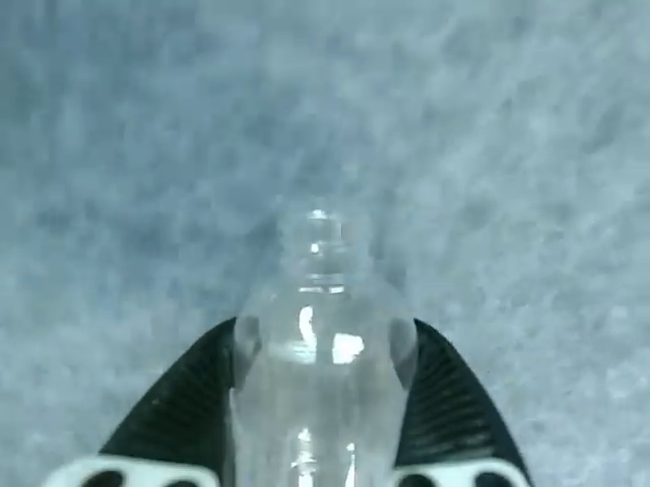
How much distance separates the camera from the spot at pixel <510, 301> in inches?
4.7 in.
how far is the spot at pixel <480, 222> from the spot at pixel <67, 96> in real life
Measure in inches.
3.9 in.
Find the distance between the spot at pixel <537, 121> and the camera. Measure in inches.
4.0 in.
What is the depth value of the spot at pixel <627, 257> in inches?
4.5 in.
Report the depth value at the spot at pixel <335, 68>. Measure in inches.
3.9 in.
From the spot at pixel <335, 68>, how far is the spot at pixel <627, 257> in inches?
3.3 in.
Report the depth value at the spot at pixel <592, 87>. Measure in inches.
3.9 in.
